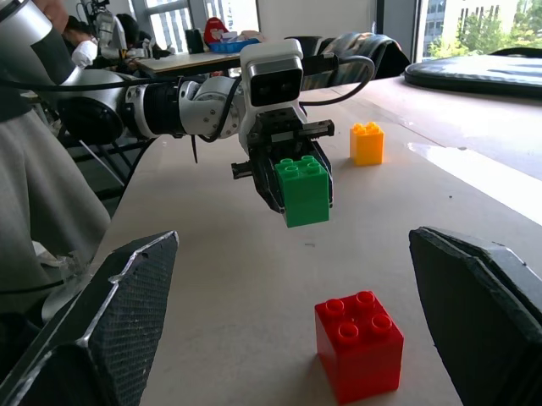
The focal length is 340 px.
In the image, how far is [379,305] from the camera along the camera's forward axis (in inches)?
6.29

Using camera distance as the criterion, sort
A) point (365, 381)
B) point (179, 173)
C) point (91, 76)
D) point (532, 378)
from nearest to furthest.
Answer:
1. point (532, 378)
2. point (365, 381)
3. point (91, 76)
4. point (179, 173)

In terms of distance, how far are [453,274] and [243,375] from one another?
137 millimetres

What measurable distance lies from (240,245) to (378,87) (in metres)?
0.587

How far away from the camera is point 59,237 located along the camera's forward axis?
808 millimetres

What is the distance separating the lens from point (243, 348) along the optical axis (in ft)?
0.625

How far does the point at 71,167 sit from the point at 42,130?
10.2cm

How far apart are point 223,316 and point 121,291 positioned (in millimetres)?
157

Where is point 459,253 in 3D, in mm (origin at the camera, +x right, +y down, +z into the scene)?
(45, 12, 77)

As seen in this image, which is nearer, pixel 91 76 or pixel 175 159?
pixel 91 76

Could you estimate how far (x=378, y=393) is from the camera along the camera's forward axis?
0.158 metres

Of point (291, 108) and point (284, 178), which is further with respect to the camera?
point (291, 108)

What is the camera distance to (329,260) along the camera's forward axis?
0.805 feet

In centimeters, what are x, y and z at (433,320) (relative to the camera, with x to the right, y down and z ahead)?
(4.4, 3.1, 8.6)

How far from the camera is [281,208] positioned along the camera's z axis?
0.788ft

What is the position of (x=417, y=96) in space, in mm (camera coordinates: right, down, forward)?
(283, -195, 610)

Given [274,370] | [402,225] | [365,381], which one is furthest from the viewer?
[402,225]

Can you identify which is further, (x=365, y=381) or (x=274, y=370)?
(x=274, y=370)

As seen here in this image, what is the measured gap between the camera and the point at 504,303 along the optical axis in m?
0.061

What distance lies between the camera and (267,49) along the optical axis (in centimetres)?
26.0

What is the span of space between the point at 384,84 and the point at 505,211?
55.2cm

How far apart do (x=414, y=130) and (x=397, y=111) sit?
0.331 ft

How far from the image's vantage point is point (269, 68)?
25.4 centimetres
